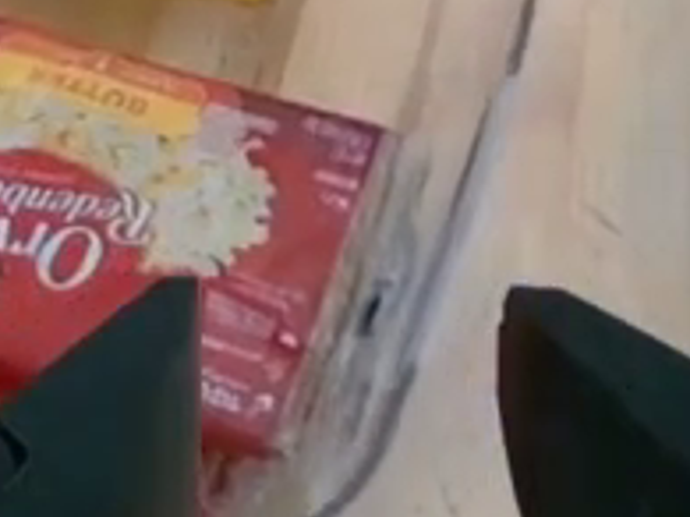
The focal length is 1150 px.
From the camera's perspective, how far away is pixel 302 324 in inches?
10.84

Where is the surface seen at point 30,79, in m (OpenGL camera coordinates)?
(-0.085, 0.048, -0.297)

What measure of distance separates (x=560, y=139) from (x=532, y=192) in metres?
0.02

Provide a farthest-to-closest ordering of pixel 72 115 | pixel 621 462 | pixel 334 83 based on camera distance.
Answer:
pixel 334 83 > pixel 72 115 > pixel 621 462

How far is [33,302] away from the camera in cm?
27.7

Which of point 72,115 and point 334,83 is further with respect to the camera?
point 334,83

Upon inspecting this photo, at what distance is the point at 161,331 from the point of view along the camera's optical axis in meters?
0.09

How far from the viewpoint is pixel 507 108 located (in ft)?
1.19

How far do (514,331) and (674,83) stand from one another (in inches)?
11.43

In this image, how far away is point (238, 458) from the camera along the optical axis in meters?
0.29

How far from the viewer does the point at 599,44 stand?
0.38 m

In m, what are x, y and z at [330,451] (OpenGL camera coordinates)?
(-0.005, -0.048, -0.297)

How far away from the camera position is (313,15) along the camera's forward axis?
1.246 feet

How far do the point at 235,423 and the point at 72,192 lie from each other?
70mm

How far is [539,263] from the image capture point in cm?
33.1

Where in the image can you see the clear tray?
[461,15]
